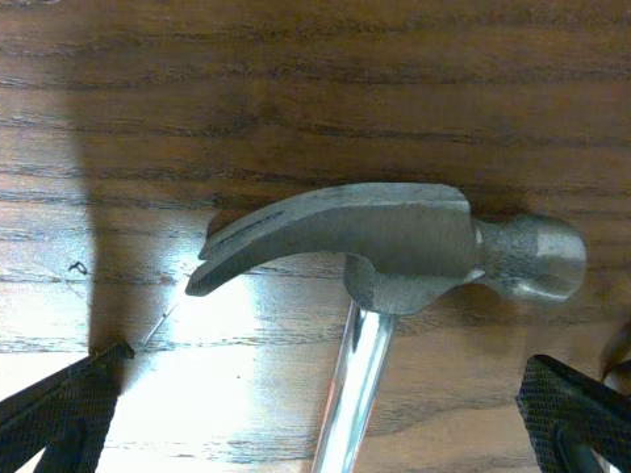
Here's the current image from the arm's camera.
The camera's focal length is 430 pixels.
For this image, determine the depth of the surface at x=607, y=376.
~10.2 cm
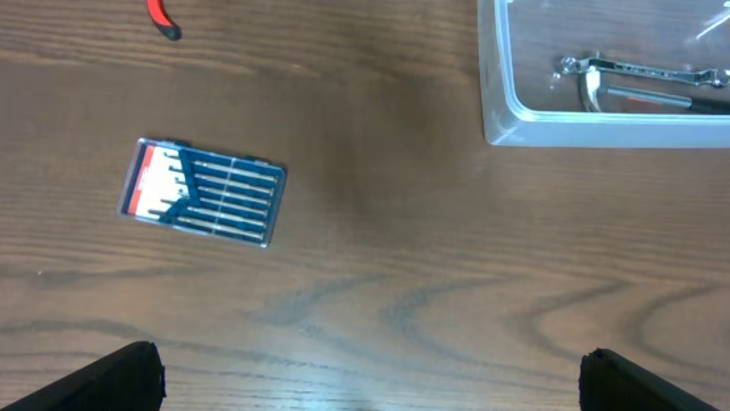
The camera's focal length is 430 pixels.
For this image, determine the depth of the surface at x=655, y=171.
~39.1 cm
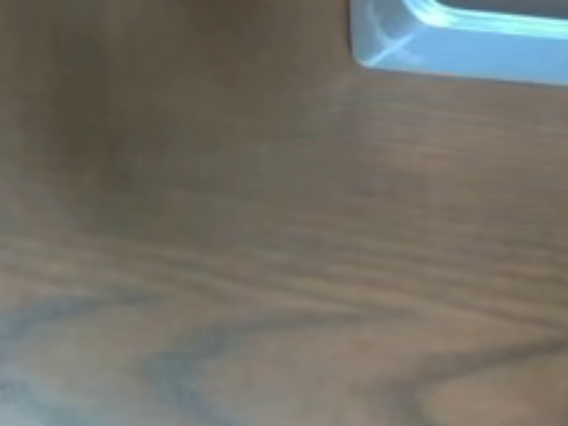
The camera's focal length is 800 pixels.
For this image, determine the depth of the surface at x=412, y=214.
~40.0 cm
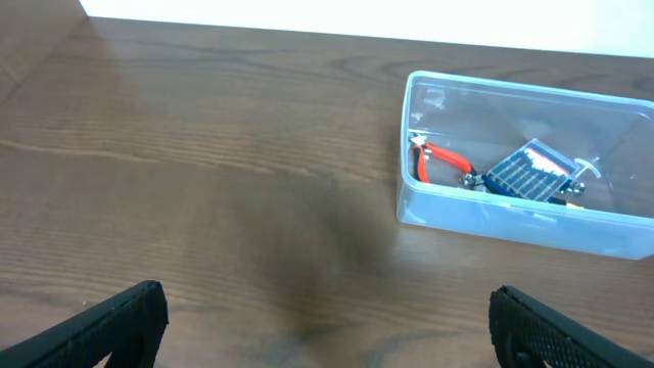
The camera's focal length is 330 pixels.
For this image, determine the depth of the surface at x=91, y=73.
~55.8 cm
